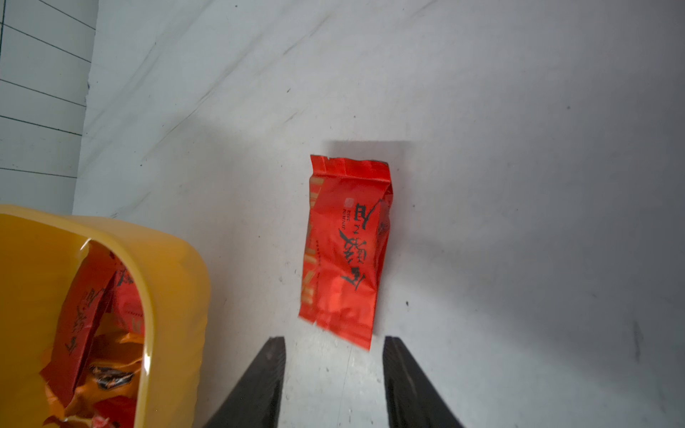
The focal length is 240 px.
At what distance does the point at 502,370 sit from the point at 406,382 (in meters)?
0.075

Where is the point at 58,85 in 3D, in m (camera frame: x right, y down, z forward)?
(-0.529, -0.229, 0.456)

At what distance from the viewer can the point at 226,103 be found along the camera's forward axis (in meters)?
0.231

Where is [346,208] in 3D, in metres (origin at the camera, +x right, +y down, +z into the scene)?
(0.006, -0.003, 0.139)

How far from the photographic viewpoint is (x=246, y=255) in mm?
206

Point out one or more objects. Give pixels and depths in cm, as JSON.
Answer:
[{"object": "tabletop", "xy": [519, 111], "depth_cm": 11.4}]

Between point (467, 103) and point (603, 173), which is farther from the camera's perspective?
point (467, 103)

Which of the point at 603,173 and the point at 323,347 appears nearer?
the point at 603,173

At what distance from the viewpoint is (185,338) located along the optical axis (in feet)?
0.495

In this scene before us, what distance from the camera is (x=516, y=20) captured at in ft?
0.384

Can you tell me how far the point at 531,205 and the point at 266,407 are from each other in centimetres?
13.2

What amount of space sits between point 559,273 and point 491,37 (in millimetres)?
111

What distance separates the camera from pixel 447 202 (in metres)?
0.128

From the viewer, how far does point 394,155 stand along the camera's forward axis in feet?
0.474

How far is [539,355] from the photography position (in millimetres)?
106

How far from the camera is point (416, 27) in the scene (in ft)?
0.465

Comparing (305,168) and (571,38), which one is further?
(305,168)

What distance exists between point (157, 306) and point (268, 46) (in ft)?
0.651
